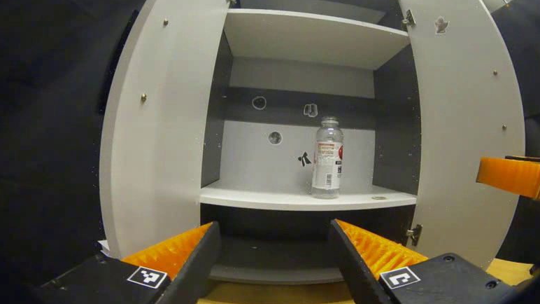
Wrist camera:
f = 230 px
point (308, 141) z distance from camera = 662 millimetres
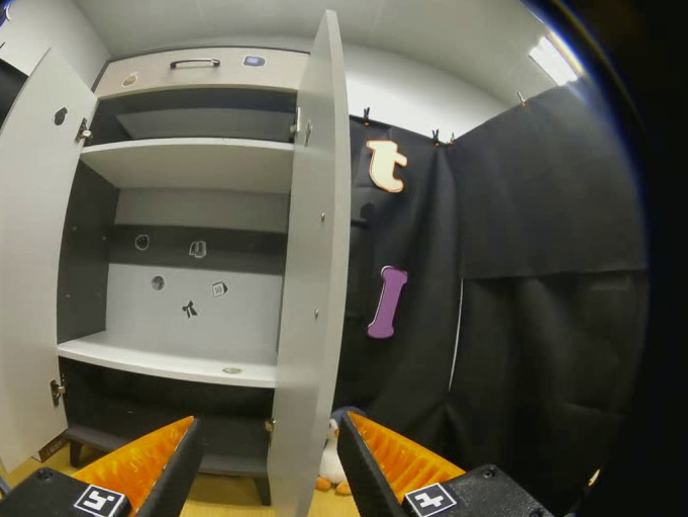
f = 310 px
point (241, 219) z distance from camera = 782 millimetres
